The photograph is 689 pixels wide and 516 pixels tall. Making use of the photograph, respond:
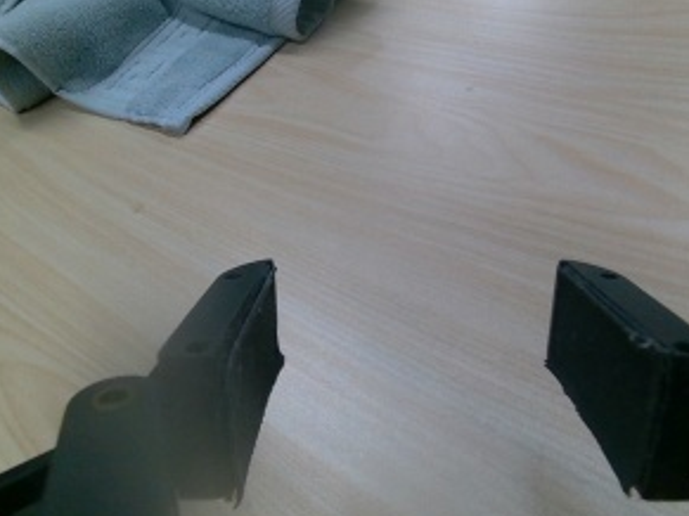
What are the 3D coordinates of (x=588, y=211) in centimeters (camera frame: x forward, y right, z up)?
(18.0, 8.7, 1.7)

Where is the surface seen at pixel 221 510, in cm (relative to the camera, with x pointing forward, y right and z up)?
(14.5, -3.5, -7.1)

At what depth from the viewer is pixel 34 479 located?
63 millimetres

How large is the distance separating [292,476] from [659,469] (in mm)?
102

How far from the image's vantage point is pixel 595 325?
3.25 inches

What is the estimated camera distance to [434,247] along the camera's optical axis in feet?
0.61

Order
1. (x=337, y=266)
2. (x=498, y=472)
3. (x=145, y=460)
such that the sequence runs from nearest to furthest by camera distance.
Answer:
(x=145, y=460) → (x=498, y=472) → (x=337, y=266)

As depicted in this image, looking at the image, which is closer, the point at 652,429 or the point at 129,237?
the point at 652,429

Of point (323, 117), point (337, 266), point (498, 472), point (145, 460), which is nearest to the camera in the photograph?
point (145, 460)

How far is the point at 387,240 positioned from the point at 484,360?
0.06 m

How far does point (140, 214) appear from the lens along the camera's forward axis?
0.24 meters

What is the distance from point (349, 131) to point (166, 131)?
103 millimetres

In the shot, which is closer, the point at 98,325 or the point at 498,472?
the point at 498,472

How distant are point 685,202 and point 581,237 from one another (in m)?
0.04

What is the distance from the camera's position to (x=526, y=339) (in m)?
0.15

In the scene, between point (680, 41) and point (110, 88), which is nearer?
point (680, 41)

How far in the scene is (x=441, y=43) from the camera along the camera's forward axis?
270 millimetres

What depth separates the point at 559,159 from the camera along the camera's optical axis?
199 mm

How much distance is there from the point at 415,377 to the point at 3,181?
25.5cm

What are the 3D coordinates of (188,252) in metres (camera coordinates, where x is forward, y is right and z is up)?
(0.216, -0.064, 0.002)

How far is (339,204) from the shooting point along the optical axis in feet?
0.70

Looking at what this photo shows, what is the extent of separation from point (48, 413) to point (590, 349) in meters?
0.18

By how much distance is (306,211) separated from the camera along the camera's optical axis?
21.5cm
